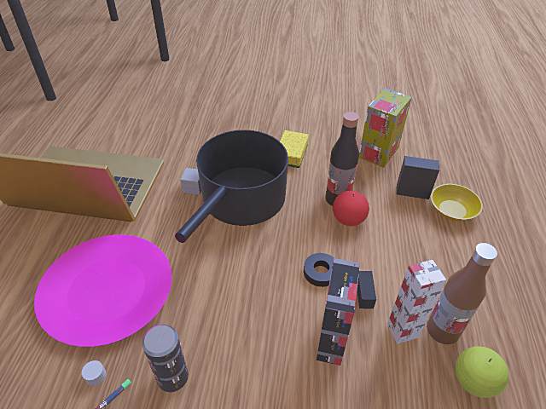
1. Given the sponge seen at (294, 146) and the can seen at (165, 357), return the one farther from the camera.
the sponge
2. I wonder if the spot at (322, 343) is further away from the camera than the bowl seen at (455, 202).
no
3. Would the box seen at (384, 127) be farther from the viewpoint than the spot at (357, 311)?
yes
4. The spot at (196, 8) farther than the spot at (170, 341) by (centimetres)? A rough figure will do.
~113 cm
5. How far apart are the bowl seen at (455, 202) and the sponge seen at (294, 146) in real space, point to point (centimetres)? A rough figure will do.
~41 cm
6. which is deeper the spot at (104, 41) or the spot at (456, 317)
the spot at (104, 41)
